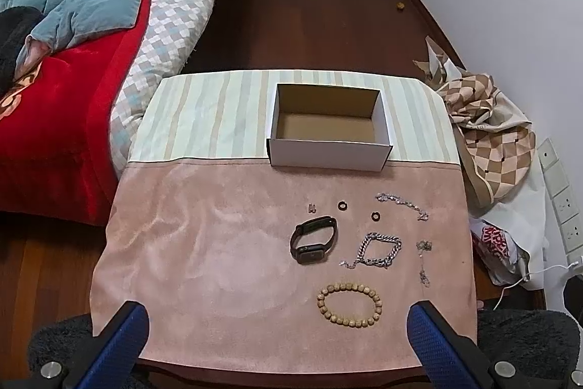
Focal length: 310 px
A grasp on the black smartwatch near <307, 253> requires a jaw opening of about 7 centimeters.
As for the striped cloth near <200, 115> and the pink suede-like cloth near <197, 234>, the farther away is the striped cloth.
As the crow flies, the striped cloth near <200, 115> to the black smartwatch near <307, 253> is 33 centimeters.
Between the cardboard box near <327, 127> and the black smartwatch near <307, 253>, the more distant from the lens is the cardboard box.
